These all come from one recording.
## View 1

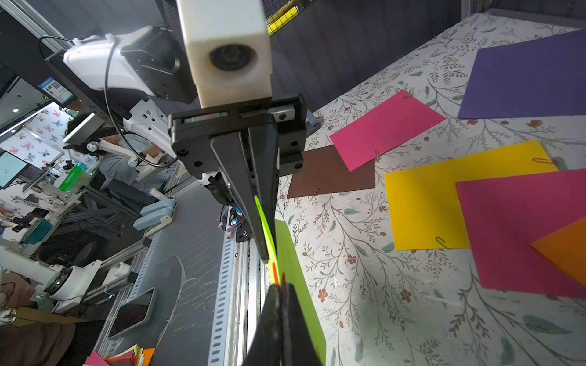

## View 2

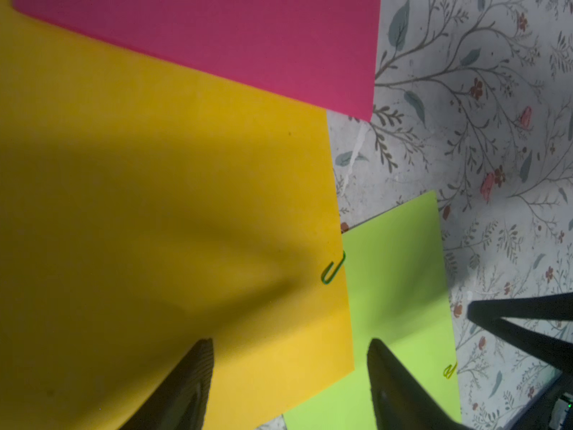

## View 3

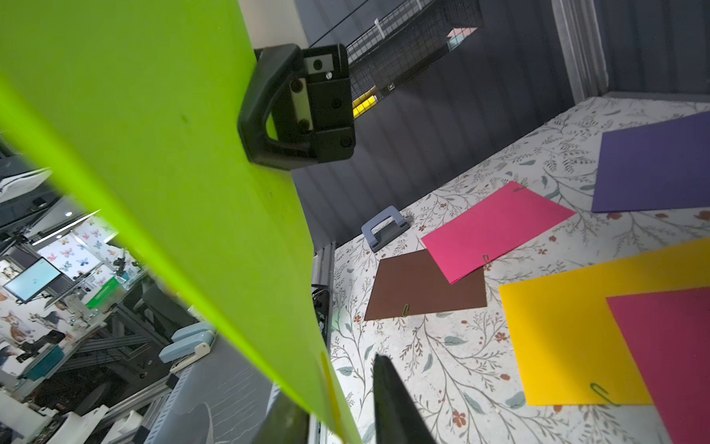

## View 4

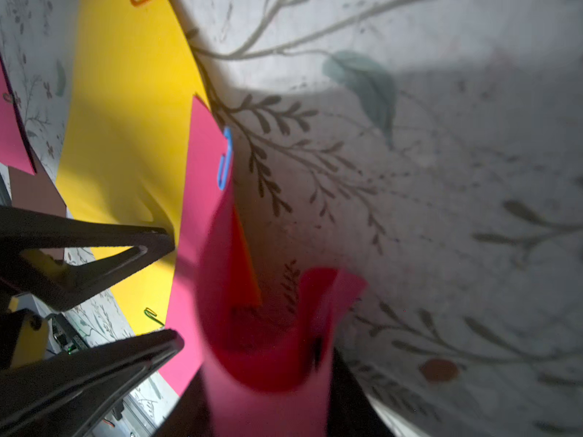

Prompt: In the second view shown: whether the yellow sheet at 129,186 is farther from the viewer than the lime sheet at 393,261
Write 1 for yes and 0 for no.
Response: 0

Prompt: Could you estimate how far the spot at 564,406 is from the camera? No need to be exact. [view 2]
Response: 29 cm

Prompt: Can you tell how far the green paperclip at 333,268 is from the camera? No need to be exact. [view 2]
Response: 14 cm

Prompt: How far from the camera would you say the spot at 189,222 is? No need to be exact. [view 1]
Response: 70 cm

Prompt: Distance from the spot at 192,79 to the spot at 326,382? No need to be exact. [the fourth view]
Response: 10 cm

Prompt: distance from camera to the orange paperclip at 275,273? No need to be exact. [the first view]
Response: 9 cm

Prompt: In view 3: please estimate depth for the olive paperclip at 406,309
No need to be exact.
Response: 45 cm

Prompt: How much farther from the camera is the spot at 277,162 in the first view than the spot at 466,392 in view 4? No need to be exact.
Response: 7 cm

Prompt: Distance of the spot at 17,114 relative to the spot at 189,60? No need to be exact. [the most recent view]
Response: 26 cm

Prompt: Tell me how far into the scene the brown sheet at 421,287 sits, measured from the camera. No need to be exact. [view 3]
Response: 47 cm

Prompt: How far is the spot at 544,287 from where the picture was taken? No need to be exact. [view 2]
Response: 27 cm

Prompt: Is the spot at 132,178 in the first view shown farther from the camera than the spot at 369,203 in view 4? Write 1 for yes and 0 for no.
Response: 1

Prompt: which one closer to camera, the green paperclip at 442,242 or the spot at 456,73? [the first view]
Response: The green paperclip at 442,242

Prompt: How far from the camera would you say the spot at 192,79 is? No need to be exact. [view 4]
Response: 9 cm

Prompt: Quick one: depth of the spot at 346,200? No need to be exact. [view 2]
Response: 14 cm

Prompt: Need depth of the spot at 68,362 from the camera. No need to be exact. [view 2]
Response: 9 cm

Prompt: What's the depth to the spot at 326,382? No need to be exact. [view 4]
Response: 7 cm

